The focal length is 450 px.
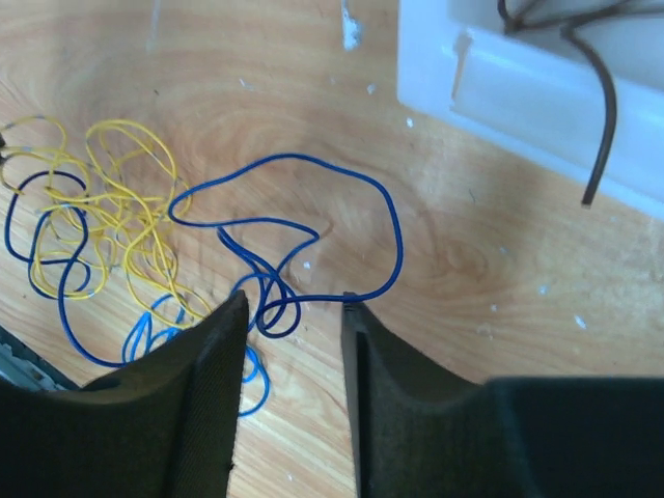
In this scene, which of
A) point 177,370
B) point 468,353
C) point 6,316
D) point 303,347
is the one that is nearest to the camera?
point 177,370

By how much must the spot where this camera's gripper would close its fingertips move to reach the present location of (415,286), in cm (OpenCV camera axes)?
(4.1, -0.5, 1.1)

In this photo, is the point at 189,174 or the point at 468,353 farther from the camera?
the point at 189,174

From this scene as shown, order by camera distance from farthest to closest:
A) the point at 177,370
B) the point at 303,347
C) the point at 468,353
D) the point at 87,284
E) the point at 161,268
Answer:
the point at 87,284 > the point at 161,268 > the point at 303,347 > the point at 468,353 > the point at 177,370

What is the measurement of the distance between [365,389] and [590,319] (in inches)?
3.46

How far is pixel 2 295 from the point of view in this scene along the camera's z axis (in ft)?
0.942

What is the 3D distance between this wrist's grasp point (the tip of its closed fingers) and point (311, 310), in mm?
33

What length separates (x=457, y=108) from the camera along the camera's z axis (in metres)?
0.109

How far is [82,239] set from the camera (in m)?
0.236

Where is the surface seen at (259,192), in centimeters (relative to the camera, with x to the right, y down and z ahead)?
(-2.9, -2.3, 18.1)

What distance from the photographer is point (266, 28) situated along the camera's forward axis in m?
0.165

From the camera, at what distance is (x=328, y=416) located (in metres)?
0.188

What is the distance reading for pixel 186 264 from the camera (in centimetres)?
20.6

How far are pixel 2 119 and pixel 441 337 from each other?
0.885 ft

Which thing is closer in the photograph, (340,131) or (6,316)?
(340,131)

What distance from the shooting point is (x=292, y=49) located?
0.532 ft

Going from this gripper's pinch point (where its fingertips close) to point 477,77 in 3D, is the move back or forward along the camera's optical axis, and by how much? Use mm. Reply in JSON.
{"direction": "back", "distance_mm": 49}

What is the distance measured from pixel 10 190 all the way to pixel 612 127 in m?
0.302

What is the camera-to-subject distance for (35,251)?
25.9cm

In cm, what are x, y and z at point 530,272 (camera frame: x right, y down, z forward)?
(6.2, 0.7, 14.2)

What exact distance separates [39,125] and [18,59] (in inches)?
1.45

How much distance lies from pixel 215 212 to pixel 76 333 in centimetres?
13.7

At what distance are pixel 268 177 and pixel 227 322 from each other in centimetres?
8.0

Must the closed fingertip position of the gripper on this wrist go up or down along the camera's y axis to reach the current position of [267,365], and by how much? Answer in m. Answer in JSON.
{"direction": "down", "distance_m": 0.033}

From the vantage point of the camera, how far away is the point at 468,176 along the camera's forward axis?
0.144m

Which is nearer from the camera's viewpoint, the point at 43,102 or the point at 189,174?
the point at 189,174

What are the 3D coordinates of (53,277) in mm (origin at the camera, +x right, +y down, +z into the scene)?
(-166, 17, 257)
